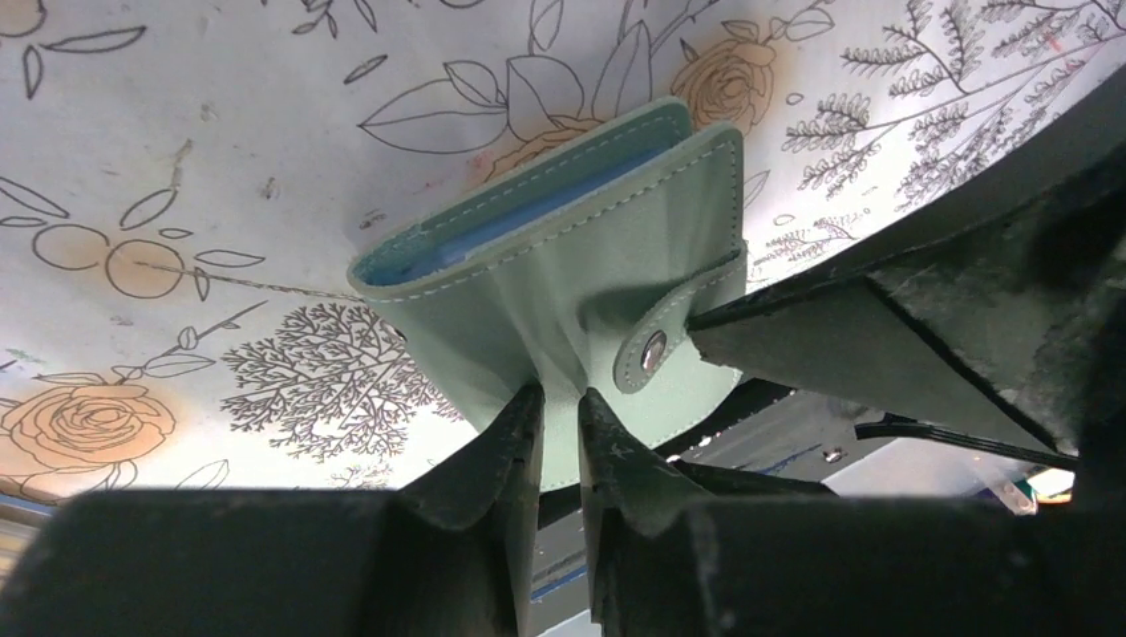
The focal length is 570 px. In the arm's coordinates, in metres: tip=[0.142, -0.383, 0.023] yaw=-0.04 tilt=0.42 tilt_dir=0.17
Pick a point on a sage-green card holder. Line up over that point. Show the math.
Sage-green card holder: at (541, 285)
Going straight down, the gripper lands at: (557, 396)
Gap right in the image ≈ -0.005 m
Gap up in the image ≈ 0.042 m
Image right, in the arm's axes = (cos(yaw), sin(yaw)) = (cos(-0.04), sin(-0.04)) = (0.999, -0.040)
Image up, in the arm's axes = (-sin(yaw), cos(yaw)) = (0.040, 0.999)
Move = gap right * image right + gap up * image up = -0.005 * (0.999, -0.040) + 0.042 * (0.040, 0.999) = (-0.003, 0.042) m
Target = tip + move = (0.142, -0.383) + (-0.003, 0.042) = (0.139, -0.341) m
Length of the move = sqrt((-0.003)^2 + 0.042^2) = 0.042 m
Lined up already (within 0.02 m)? 0.042 >= 0.02, so no
